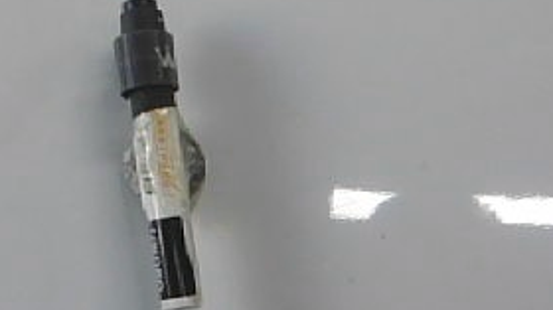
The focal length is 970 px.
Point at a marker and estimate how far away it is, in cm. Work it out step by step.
Pixel: (143, 44)
Edges: (138, 193), (187, 186)
Span in the image = sqrt((187 - 138)^2 + (193 - 186)^2) = 49 px
Physical span ≈ 1.7 cm
Distance from the camera = focal length * physical span / span in the image = 970 * 1.7 / 49 = 33.7 cm
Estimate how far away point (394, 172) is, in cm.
36.3
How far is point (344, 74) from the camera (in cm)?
36.6
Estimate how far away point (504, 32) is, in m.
0.365
